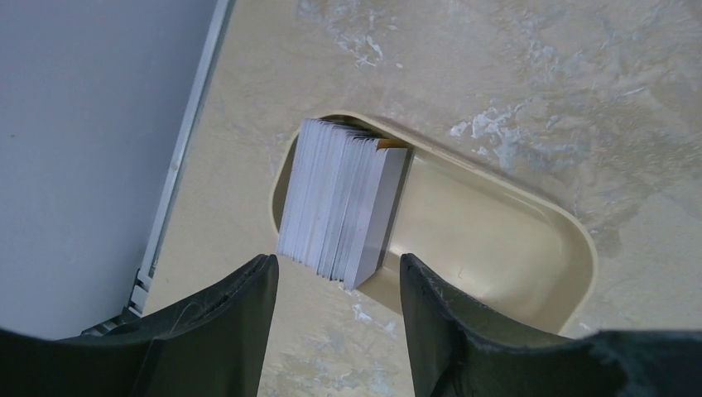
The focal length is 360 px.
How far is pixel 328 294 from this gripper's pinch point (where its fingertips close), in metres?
0.144

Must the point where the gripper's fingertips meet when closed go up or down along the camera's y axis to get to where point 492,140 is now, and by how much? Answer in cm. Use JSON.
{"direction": "up", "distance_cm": 6.4}

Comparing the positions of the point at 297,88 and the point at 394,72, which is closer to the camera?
the point at 394,72

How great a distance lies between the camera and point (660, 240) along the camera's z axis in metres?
0.206

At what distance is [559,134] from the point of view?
0.213 m

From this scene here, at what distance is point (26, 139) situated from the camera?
239 millimetres

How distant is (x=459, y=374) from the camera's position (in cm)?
6.7

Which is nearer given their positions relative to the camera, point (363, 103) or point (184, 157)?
point (363, 103)

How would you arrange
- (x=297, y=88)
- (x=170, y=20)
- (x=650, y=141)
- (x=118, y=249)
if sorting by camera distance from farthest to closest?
(x=118, y=249) → (x=170, y=20) → (x=297, y=88) → (x=650, y=141)

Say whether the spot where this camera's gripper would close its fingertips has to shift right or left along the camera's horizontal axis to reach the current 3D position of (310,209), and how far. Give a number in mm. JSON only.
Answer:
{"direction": "left", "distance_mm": 19}

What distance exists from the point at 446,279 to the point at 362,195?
0.320 ft

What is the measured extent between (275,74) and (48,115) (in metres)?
0.158

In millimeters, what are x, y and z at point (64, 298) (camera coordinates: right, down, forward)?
(-277, 91, 333)

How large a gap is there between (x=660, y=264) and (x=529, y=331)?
7.83 inches

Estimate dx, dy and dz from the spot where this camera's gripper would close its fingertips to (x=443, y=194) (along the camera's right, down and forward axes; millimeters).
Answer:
(66, -30, 90)

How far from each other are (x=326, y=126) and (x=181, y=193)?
18.2 centimetres

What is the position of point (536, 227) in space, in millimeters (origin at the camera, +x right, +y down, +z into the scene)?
(114, 16, 224)

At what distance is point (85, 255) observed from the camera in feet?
1.083

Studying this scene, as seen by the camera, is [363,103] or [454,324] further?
[363,103]

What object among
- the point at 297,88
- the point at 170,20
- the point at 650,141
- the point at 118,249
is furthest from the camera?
the point at 118,249

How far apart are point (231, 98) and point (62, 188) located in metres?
0.152

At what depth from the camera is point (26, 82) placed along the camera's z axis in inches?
8.75

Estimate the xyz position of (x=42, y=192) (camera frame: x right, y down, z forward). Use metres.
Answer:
(-0.237, -0.007, 0.266)

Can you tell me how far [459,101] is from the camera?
0.227 m

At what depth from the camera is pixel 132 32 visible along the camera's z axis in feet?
0.865

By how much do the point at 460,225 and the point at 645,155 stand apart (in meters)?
0.111

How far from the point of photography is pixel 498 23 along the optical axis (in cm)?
21.4
